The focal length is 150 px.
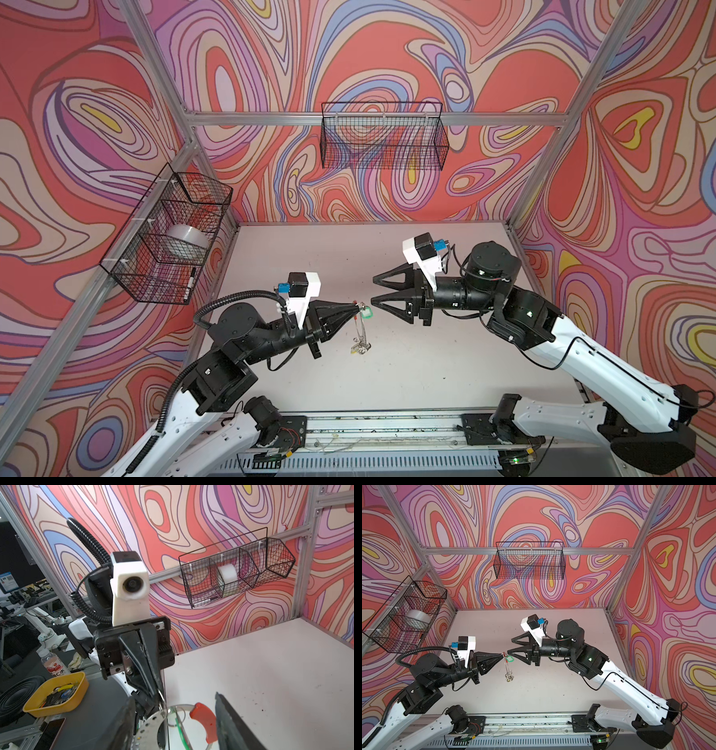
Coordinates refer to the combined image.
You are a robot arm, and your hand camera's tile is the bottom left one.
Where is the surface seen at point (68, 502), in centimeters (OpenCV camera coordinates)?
(-36.5, -36.3, 49.3)

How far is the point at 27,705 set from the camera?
0.630 meters

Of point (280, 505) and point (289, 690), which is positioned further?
point (280, 505)

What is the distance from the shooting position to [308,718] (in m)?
0.435

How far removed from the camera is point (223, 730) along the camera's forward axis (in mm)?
79

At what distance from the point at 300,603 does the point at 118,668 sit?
0.908 m

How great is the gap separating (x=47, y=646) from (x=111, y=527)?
39.03 inches

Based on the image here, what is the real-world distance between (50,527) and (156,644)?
2.090 feet

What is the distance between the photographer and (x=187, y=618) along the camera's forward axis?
0.761 m

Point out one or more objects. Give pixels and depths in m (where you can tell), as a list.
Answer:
- red segment (206, 721)
- yellow tray (57, 695): 0.685 m
- green-tagged key (181, 729)

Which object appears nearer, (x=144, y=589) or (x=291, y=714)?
(x=144, y=589)

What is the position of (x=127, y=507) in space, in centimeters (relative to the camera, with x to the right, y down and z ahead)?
(-17.5, -36.0, 52.3)

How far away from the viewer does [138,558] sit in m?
0.161

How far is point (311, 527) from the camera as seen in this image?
615mm

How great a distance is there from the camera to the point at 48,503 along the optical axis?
48.9 cm

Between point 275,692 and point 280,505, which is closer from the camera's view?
point 275,692

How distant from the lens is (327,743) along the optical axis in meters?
0.387

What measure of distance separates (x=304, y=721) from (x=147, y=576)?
0.567 m
